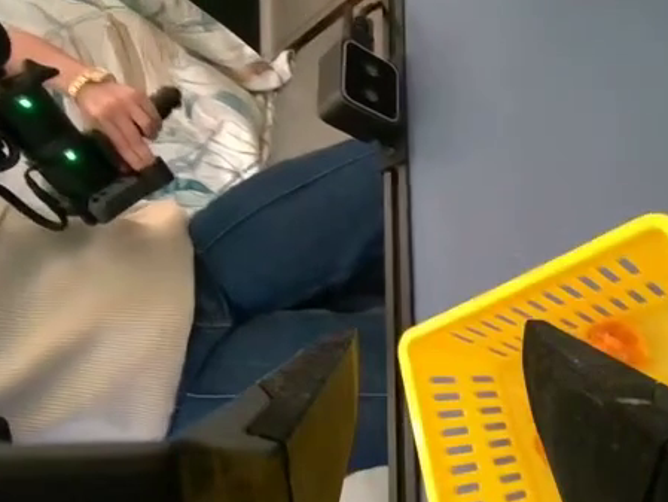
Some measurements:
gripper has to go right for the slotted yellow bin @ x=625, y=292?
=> yes
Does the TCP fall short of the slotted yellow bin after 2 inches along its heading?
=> yes
